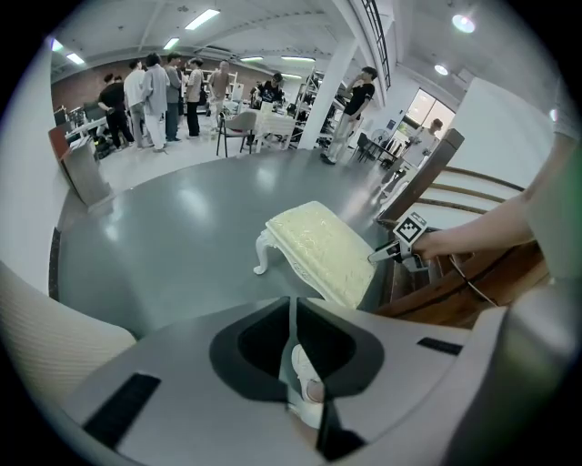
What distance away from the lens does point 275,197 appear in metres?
1.17

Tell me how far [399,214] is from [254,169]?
1.67m

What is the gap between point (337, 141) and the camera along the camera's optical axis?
208.7cm

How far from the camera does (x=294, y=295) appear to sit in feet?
2.24

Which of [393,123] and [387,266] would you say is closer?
[387,266]

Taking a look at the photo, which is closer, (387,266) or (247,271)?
(247,271)

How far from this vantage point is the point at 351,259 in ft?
1.31

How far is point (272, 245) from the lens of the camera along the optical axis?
0.44 metres

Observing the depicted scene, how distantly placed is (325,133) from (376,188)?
76.89 inches

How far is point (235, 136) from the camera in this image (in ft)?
5.64

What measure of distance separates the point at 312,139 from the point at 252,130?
1.23m

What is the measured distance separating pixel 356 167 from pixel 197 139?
365.1 centimetres

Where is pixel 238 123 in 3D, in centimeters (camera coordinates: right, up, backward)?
(-80.7, 154.6, -149.3)

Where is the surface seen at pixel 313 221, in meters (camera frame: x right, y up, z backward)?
(0.051, 0.050, -0.456)

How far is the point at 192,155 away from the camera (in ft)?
5.87

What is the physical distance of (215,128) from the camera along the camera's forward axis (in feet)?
9.71
